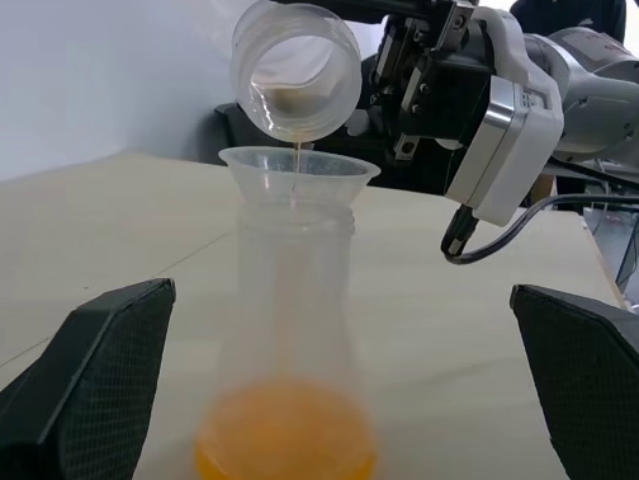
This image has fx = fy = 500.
Is the spot at (382, 9) out past 0.1m from the camera?
Answer: Yes
Is the spot at (564, 81) out past 0.35m from the camera?
Answer: No
Is the spot at (119, 323) out past 0.04m from the camera?
Answer: Yes
Is the spot at (358, 62) out past 0.5m from the camera?
Answer: No
Is the spot at (350, 59) out past 0.5m from the camera?
Answer: No
Is the spot at (624, 414) out past 0.1m from the camera?
Answer: No
I'm wondering how far the spot at (564, 81) is from the spot at (119, 323).
Answer: They're about 0.235m apart.
